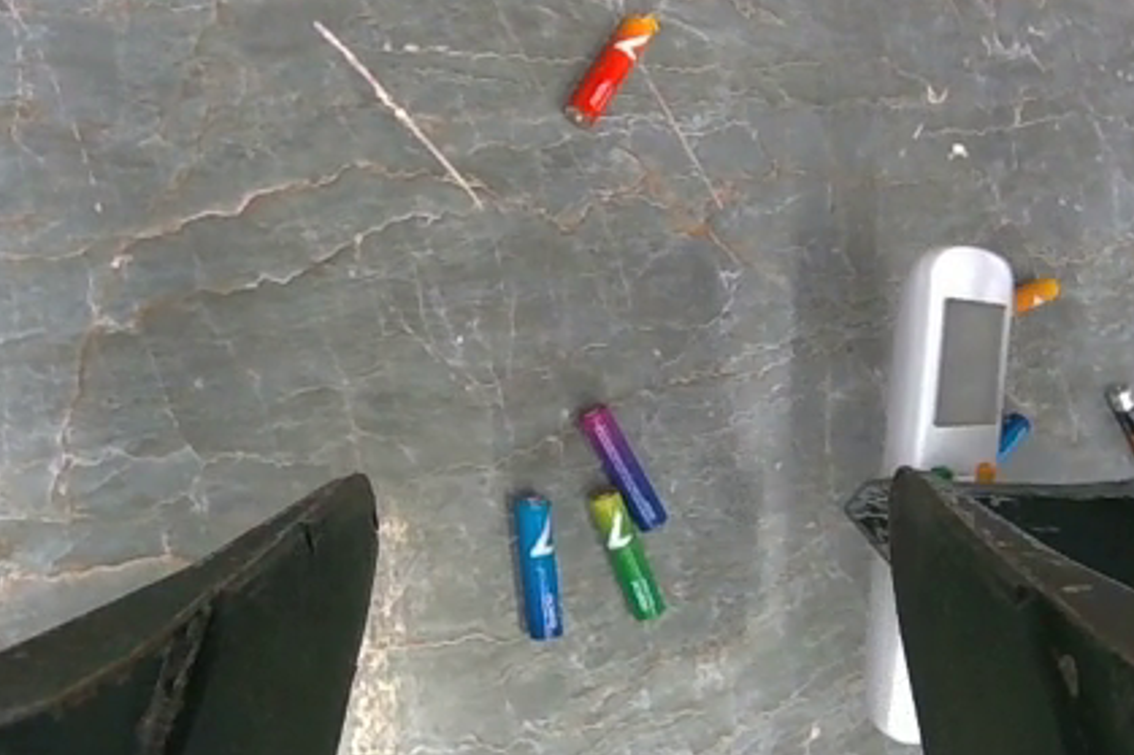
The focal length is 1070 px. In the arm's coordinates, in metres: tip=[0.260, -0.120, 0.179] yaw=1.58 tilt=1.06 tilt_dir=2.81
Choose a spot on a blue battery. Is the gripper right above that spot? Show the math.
Blue battery: at (534, 526)
Going straight down, the gripper lands at: (322, 491)
Gap right in the image ≈ 0.061 m
Gap up in the image ≈ -0.012 m
Image right, in the arm's axes = (cos(yaw), sin(yaw)) = (cos(1.58), sin(1.58)) = (-0.009, 1.000)
Image up, in the arm's axes = (-sin(yaw), cos(yaw)) = (-1.000, -0.009)
Move = gap right × image right + gap up × image up = 0.061 × (-0.009, 1.000) + (-0.012) × (-1.000, -0.009) = (0.011, 0.061) m
Target = tip + move = (0.260, -0.120) + (0.011, 0.061) = (0.271, -0.059) m
Length of the move = √(0.011² + 0.061²) = 0.062 m
Lined up (within 0.02 m)? 0.062 ≥ 0.02, so no
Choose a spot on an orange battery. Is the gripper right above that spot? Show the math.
Orange battery: at (618, 60)
Going straight down, the gripper lands at: (322, 491)
Gap right in the image ≈ 0.087 m
Gap up in the image ≈ 0.134 m
Image right, in the arm's axes = (cos(yaw), sin(yaw)) = (cos(1.58), sin(1.58)) = (-0.009, 1.000)
Image up, in the arm's axes = (-sin(yaw), cos(yaw)) = (-1.000, -0.009)
Move = gap right × image right + gap up × image up = 0.087 × (-0.009, 1.000) + 0.134 × (-1.000, -0.009) = (-0.135, 0.086) m
Target = tip + move = (0.260, -0.120) + (-0.135, 0.086) = (0.125, -0.034) m
Length of the move = √((-0.135)² + 0.086²) = 0.160 m
Lined up (within 0.02 m)? 0.160 ≥ 0.02, so no
